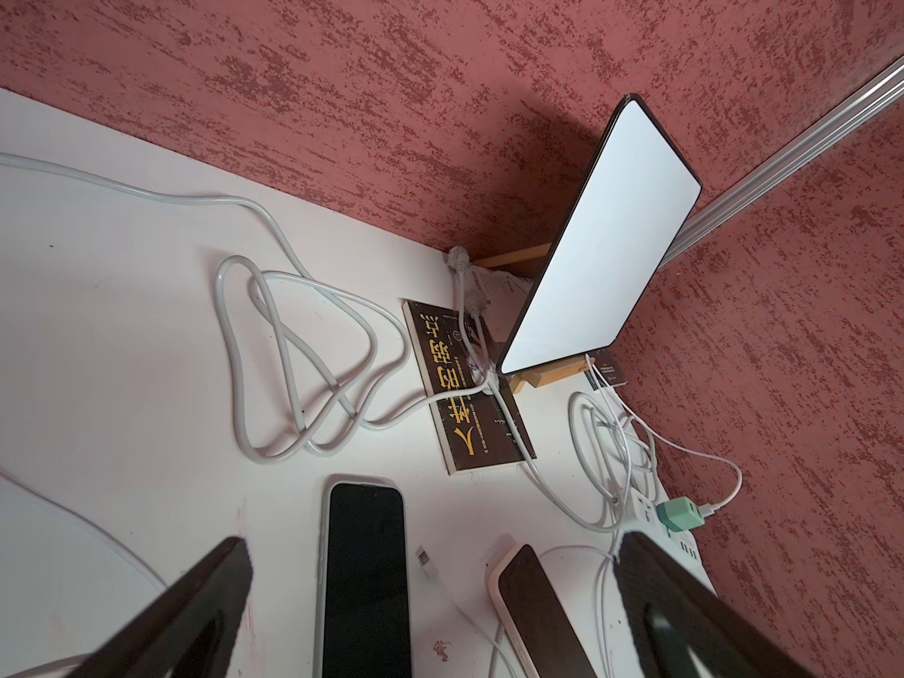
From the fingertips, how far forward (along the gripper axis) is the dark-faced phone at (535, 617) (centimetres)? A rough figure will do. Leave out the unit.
15
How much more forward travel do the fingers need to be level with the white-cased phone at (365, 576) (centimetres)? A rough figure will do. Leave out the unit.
12
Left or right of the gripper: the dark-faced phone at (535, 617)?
right
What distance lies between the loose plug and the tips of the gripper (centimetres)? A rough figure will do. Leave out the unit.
27
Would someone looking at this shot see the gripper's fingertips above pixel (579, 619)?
yes
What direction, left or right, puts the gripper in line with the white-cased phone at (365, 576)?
left
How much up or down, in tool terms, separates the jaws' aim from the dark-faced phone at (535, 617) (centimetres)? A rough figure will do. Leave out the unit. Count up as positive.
-30
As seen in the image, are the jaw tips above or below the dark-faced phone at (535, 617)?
above
